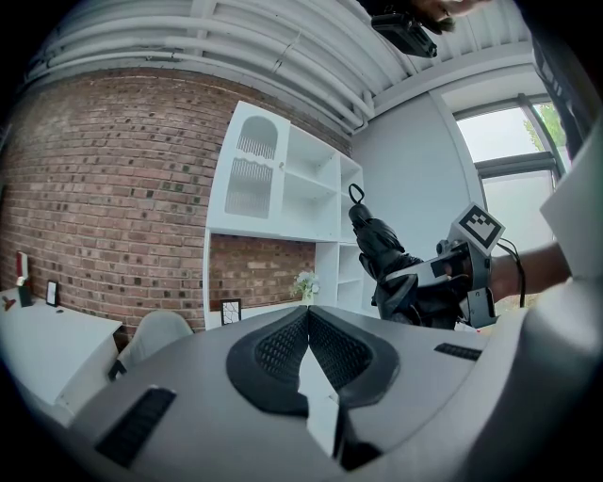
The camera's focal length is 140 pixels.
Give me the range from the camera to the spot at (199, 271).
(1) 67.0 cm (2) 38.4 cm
1
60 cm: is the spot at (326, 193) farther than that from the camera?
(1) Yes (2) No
1
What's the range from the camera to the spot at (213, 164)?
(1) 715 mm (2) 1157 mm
1
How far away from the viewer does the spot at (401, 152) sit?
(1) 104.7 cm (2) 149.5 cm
1
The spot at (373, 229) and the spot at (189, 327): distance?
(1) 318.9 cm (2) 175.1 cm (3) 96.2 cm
3
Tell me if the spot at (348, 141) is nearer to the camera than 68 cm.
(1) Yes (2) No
2
